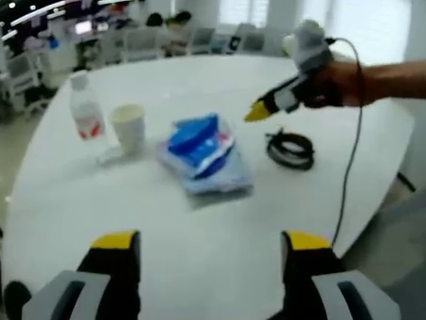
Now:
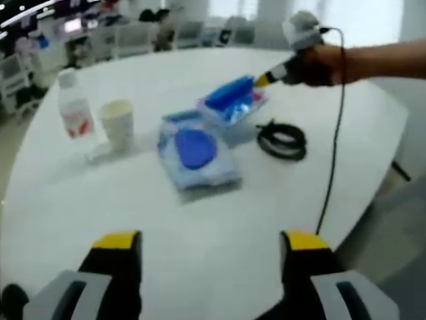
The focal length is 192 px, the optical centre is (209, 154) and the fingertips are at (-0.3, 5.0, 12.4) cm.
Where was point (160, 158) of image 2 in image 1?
[171, 162]
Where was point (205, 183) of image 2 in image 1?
[215, 189]
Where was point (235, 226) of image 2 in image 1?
[243, 233]
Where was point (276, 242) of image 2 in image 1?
[277, 242]
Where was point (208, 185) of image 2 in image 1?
[218, 191]
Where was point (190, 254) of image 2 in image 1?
[197, 259]
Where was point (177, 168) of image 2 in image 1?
[188, 173]
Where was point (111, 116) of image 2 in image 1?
[122, 120]
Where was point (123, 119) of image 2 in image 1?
[134, 123]
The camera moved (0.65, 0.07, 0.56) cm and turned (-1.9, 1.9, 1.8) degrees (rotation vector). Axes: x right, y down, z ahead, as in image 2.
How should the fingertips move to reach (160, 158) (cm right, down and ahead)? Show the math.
Same point in image 1: (171, 162)
Lens distortion: small
Corrected for the turn = (171, 162) rotated by (1.9, -1.9, -1.8) degrees = (165, 157)
Parallax in x = 165 - 160 = 5 px, too small to triangulate
Depth by eye: about 33.9 cm
Right of the camera = (x - centre x) * depth / focal length = (160 - 209) * 33.9 / 192 = -8.7 cm
Down from the camera = (y - centre y) * depth / focal length = (158 - 154) * 33.9 / 192 = 0.7 cm
From the fingertips = (right, down, depth) - fingertips = (-8.7, 0.7, 33.9) - (-0.3, 5.0, 12.4) = (-8.4, -4.3, 21.5) cm
Would closing now pinch that exact spot? no
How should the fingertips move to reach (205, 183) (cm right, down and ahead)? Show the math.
Same point in image 1: (215, 189)
Lens distortion: small
Corrected for the turn = (215, 189) rotated by (1.9, -1.9, -1.8) degrees = (210, 182)
Parallax in x = 210 - 205 = 5 px, too small to triangulate
Depth by eye: about 28.4 cm
Right of the camera = (x - centre x) * depth / focal length = (205 - 209) * 28.4 / 192 = -0.6 cm
Down from the camera = (y - centre y) * depth / focal length = (183 - 154) * 28.4 / 192 = 4.3 cm
From the fingertips = (right, down, depth) - fingertips = (-0.6, 4.3, 28.4) - (-0.3, 5.0, 12.4) = (-0.3, -0.7, 16.0) cm
Would closing now pinch that exact spot? no
